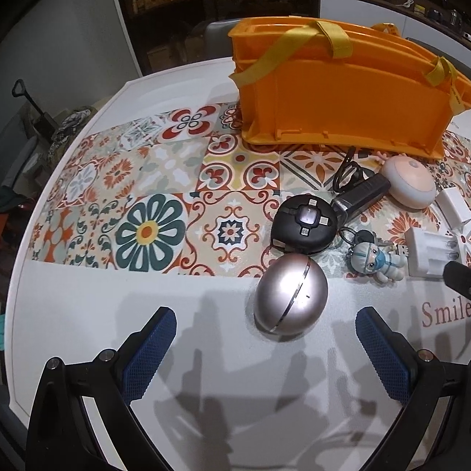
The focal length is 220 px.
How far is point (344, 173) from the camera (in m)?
0.234
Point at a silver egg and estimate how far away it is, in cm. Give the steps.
Location: (293, 288)
Edge pixels: (271, 332), (310, 258)
Size in pixels = √((310 − 271)² + (332 − 258)²) = 84 px
Physical size ≈ 6.2 cm
Distance = focal length × physical size / size in pixels = 220 × 6.2 / 84 = 16.2 cm
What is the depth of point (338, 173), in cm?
21.1
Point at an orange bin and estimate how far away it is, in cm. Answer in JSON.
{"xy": [374, 95], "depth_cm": 17.7}
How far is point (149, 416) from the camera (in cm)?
13.5
